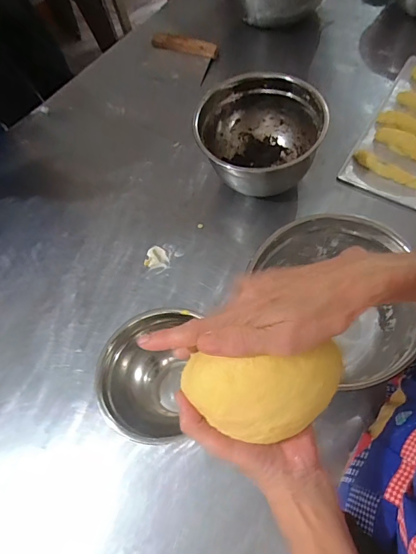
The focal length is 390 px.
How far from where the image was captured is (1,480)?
1.826 feet

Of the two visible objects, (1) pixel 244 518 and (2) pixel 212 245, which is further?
(2) pixel 212 245

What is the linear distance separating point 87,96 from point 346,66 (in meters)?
0.538

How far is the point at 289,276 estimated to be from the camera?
0.277 metres

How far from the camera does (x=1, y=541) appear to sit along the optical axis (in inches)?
20.24

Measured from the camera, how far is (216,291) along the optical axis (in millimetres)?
632

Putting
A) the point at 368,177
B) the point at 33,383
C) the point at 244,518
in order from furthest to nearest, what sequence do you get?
the point at 368,177 > the point at 33,383 > the point at 244,518

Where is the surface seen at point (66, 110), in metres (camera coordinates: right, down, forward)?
(-0.278, -0.331, 0.881)

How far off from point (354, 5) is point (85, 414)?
3.321 ft

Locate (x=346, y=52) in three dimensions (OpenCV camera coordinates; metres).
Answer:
(0.303, -0.472, 0.846)

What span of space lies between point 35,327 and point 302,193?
51.0cm

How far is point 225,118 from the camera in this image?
71.6 cm

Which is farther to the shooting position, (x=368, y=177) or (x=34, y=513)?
(x=368, y=177)

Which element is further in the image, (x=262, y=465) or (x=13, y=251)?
(x=13, y=251)

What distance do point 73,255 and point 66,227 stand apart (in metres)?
0.061

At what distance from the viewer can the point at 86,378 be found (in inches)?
23.60

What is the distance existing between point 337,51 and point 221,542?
3.096 feet

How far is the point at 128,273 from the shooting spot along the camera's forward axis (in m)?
0.681

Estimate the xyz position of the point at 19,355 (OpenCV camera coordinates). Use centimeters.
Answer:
(-28.6, 12.8, 63.2)

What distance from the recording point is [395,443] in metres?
0.348

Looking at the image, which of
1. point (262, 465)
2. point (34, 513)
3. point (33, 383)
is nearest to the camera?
point (262, 465)

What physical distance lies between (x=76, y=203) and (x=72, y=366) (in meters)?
0.320

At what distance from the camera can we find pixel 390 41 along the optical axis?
2.728ft
